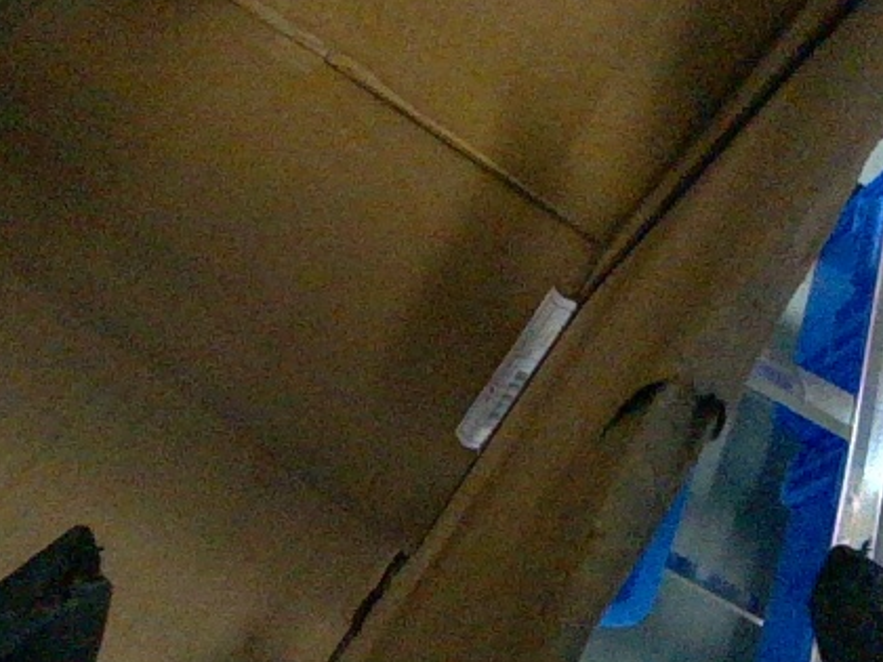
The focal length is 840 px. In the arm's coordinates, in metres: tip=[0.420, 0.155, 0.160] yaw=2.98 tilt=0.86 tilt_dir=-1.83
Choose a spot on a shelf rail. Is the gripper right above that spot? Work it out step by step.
Shelf rail: at (871, 438)
Where the gripper would land: (456, 558)
Error right in the image ≈ 0.252 m
Error up in the image ≈ 0.090 m
Image right, in the arm's axes = (cos(yaw), sin(yaw)) = (cos(2.98), sin(2.98)) = (-0.987, 0.161)
Image up, in the arm's axes = (-sin(yaw), cos(yaw)) = (-0.161, -0.987)
Move = error right × image right + error up × image up = 0.252 × (-0.987, 0.161) + 0.090 × (-0.161, -0.987) = (-0.263, -0.048) m
New position = tip + move = (0.420, 0.155) + (-0.263, -0.048) = (0.157, 0.107) m
Distance to move = √((-0.263)² + (-0.048)²) = 0.267 m
Lined up (within 0.02 m)? 0.267 ≥ 0.02, so no
